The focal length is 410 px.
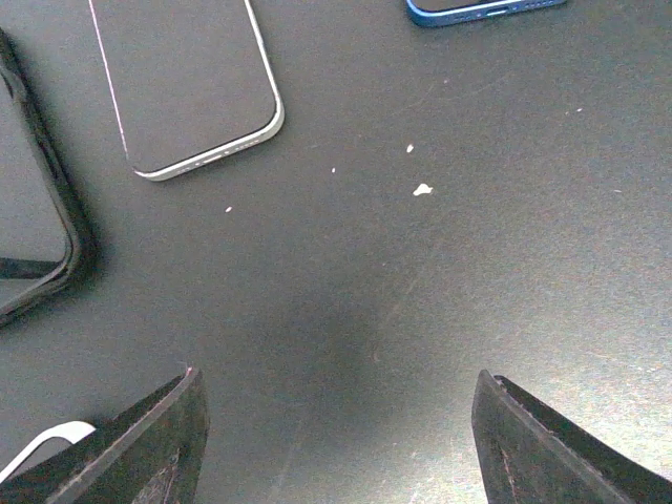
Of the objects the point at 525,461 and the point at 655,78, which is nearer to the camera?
the point at 525,461

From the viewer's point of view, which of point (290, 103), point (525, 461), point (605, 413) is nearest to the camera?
point (525, 461)

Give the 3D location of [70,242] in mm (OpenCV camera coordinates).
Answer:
(-112, -5, 172)

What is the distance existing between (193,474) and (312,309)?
81mm

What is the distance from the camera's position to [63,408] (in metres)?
0.17

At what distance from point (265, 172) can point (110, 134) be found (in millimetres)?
78

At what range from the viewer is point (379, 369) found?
0.504 ft

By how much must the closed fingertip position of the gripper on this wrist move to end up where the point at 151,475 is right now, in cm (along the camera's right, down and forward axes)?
(-3.2, 0.4, -2.6)

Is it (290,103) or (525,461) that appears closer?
(525,461)

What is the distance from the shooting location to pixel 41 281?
0.17m

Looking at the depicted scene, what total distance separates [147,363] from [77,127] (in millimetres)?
116

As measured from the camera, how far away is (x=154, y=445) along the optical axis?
7.0 cm

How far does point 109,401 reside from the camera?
0.552ft

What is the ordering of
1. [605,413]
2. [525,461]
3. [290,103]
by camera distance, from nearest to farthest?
1. [525,461]
2. [605,413]
3. [290,103]

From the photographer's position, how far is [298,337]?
160mm

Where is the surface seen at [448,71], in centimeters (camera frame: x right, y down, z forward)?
(4.5, -7.5, 16.7)

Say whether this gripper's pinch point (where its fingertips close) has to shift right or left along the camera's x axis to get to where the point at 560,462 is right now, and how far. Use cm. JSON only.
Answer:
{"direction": "right", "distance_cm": 3.1}

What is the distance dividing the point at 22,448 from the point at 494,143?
0.23 meters

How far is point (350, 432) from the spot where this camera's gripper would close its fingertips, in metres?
0.07

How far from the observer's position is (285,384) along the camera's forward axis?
158mm

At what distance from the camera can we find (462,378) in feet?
0.49

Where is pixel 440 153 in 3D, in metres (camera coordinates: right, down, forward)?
(0.041, -0.040, 0.163)

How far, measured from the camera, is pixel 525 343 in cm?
14.7

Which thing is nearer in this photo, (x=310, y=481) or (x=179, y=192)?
(x=310, y=481)

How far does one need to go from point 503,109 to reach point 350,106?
0.06 meters

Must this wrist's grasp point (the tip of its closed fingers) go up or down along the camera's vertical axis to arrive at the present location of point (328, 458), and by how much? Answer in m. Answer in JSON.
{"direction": "down", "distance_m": 0.042}

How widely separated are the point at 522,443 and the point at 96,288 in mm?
174
